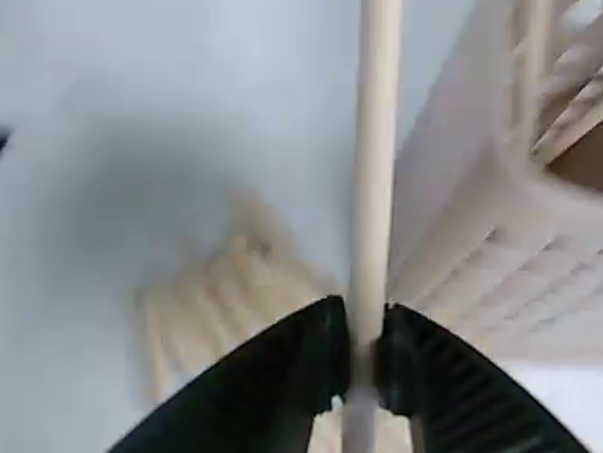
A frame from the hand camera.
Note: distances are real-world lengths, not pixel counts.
Q: Measure the spot at (65, 82) to the spot at (344, 325), straight line.
A: 8.4 inches
Q: Measure the spot at (223, 33) to the spot at (95, 217), straight line.
A: 3.8 inches
Q: Measure the spot at (161, 438) to the spot at (295, 198), straight line.
A: 8.3 inches
